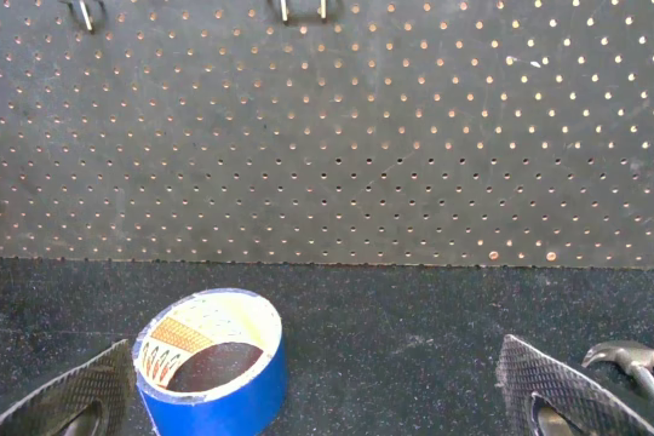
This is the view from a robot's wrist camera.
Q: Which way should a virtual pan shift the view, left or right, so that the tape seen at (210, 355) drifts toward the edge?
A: right
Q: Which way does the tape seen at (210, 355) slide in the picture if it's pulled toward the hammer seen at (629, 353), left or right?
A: right
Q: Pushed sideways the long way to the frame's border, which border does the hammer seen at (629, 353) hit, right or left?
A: left
